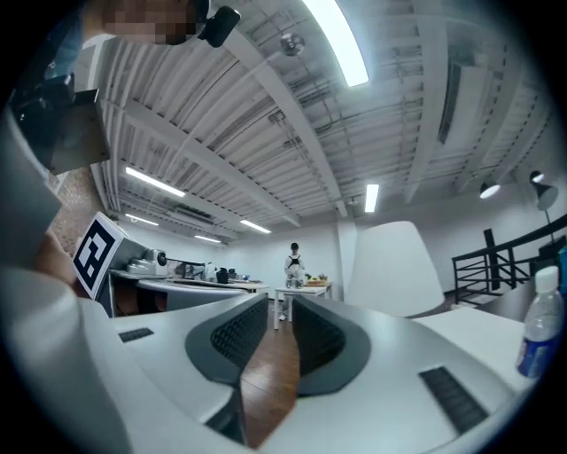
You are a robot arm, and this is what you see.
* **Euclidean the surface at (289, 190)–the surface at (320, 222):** 5 feet
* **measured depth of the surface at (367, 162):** 7 feet
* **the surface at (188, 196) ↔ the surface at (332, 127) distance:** 11 feet
